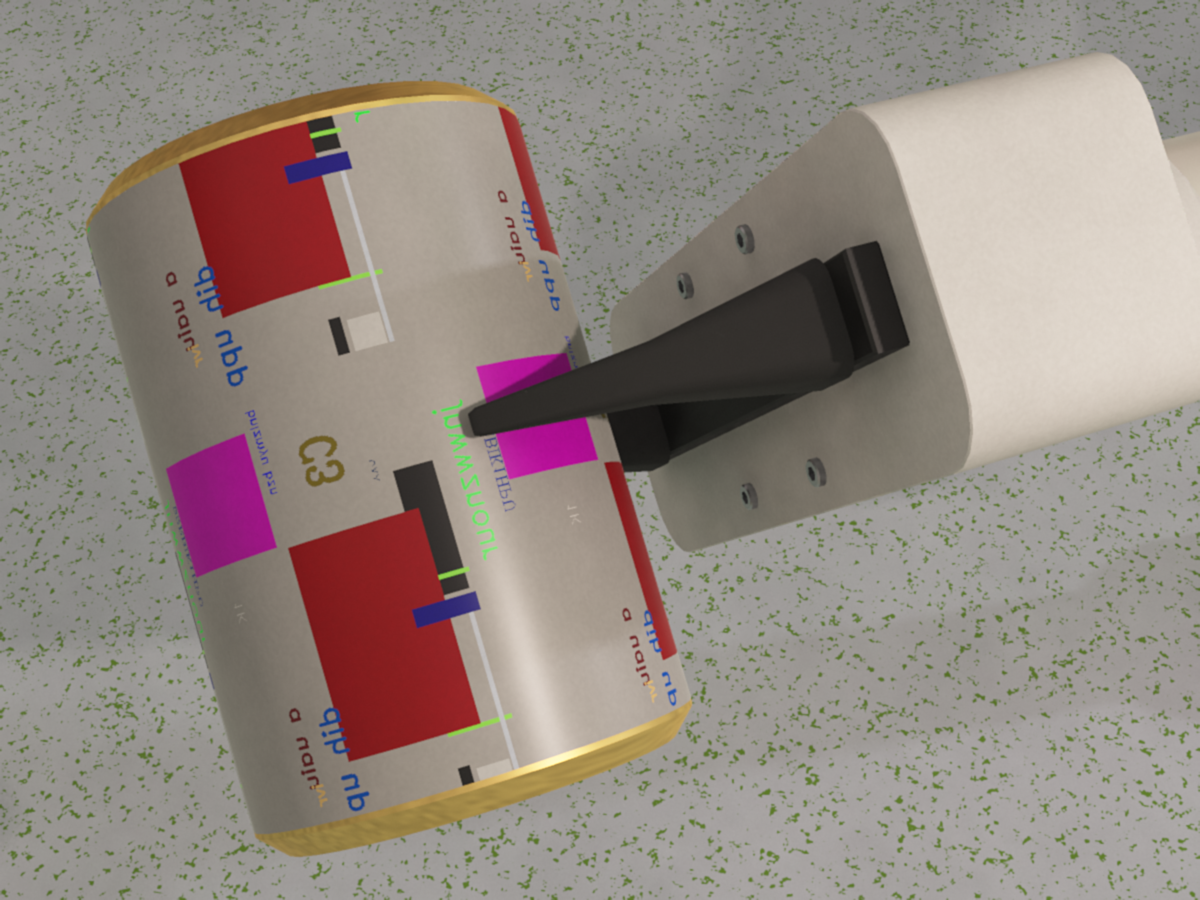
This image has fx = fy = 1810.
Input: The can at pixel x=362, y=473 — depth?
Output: 26.4 centimetres.
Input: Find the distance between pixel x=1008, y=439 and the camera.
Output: 25.3 centimetres.
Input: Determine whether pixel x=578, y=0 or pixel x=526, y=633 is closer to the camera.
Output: Pixel x=526, y=633.
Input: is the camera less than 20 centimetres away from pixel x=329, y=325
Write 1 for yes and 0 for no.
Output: 0
